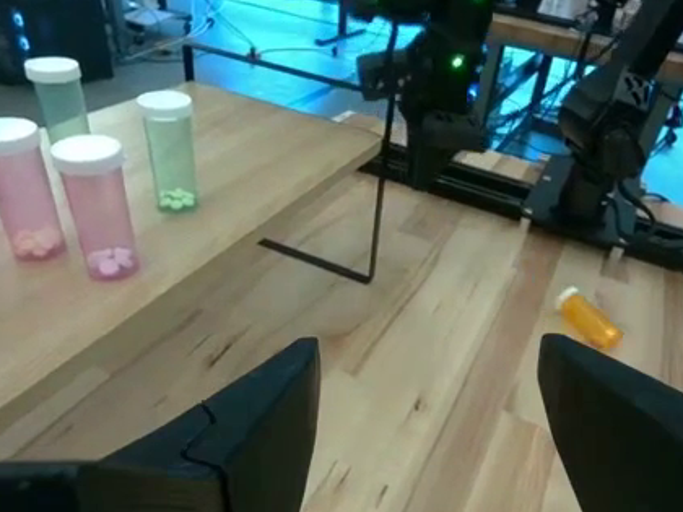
**Say the depth of the surface at (558, 2).**
around 6.1 ft

**what is distance of the surface at (15, 25) to the camera**
around 9.5 ft

**Distance of the surface at (662, 369) from the lens?**
around 1.4 ft

